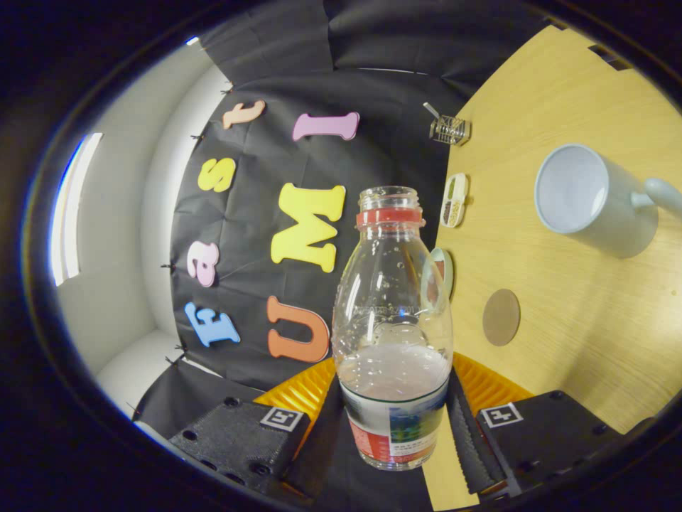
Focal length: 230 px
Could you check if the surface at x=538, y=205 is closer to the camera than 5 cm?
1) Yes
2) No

2

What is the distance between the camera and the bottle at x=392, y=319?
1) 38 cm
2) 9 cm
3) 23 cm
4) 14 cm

2

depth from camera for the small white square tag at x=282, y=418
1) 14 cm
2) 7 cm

2

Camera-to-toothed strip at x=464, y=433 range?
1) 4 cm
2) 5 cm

2

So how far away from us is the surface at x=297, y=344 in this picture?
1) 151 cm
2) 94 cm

2

